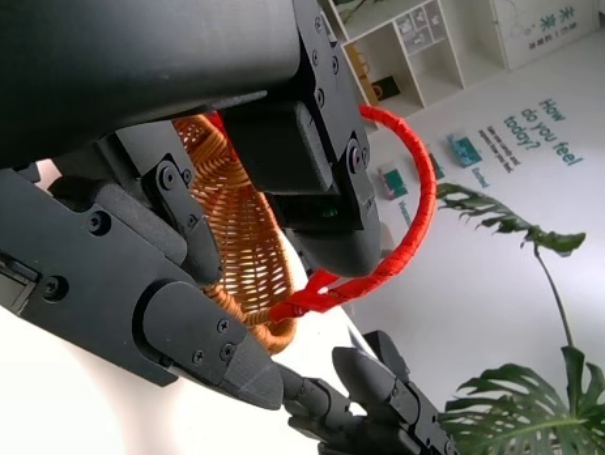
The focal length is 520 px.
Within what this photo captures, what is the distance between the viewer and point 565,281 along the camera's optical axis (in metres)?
2.788

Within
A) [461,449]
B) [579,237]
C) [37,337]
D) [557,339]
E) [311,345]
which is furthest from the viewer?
[557,339]

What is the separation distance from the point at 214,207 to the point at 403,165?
12.193 ft

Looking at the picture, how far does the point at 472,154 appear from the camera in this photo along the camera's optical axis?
3.714m

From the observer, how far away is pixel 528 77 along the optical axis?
389.7 centimetres

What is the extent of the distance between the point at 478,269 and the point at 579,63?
6.002 feet

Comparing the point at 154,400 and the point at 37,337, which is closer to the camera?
the point at 37,337

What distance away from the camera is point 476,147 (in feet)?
12.285

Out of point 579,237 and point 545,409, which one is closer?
point 545,409

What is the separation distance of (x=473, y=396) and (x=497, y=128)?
8.277 feet

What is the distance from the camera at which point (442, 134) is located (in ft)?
13.177

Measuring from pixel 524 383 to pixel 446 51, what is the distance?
3317 mm

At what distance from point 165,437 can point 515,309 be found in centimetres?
279.9

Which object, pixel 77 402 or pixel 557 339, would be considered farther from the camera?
pixel 557 339

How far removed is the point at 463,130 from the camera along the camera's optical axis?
3.926 metres

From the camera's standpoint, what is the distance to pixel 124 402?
0.322 m

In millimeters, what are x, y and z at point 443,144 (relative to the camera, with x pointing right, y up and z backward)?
(1071, 632, -3935)

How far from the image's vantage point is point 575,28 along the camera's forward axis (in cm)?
387.6

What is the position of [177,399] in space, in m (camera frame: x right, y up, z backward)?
(-0.091, -0.125, -0.378)

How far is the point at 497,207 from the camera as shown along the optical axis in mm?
2131

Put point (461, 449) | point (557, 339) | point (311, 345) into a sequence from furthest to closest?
point (557, 339), point (461, 449), point (311, 345)

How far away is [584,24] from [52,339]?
4.516 meters

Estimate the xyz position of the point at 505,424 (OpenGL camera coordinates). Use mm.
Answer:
(576, -560, -1484)
